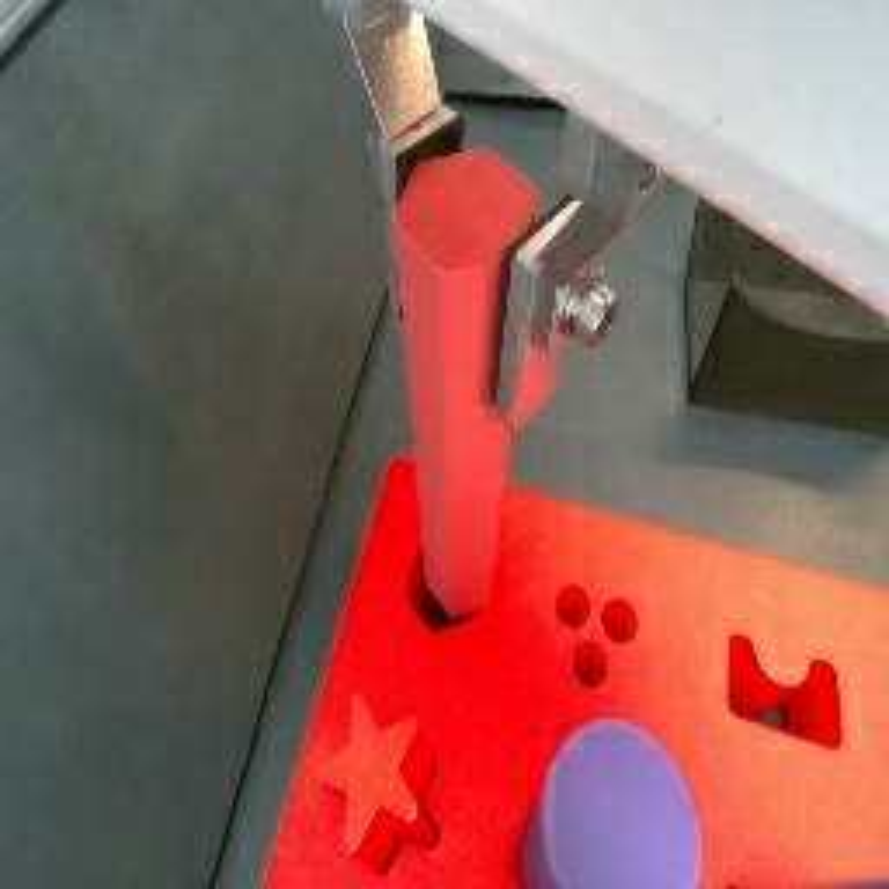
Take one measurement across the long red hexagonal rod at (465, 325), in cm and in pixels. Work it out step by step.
Physical size ≈ 14.8 cm
Edges: (465, 154), (465, 612)
Size in the image = 612 − 154 = 458 px
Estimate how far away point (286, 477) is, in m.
0.306
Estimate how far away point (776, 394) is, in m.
0.315
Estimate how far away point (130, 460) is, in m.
0.251
